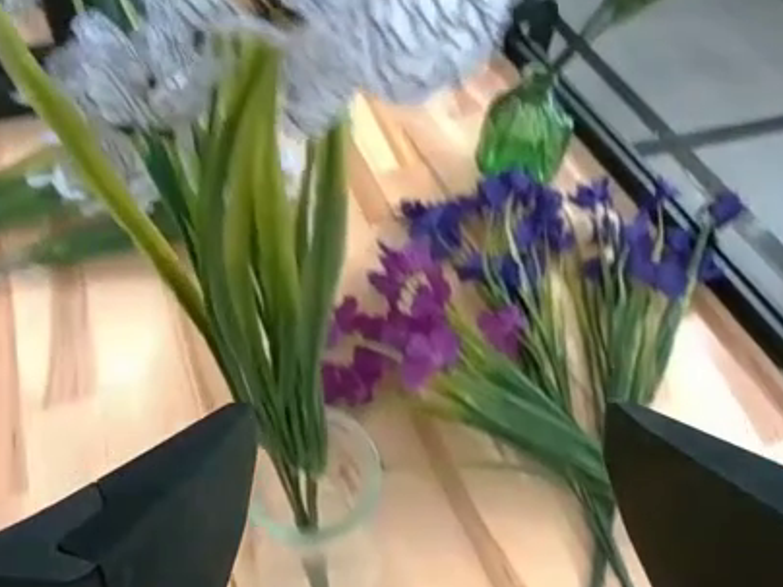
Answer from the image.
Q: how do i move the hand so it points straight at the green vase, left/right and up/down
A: right 3.7 in, then up 1.1 in
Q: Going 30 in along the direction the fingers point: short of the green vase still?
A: no
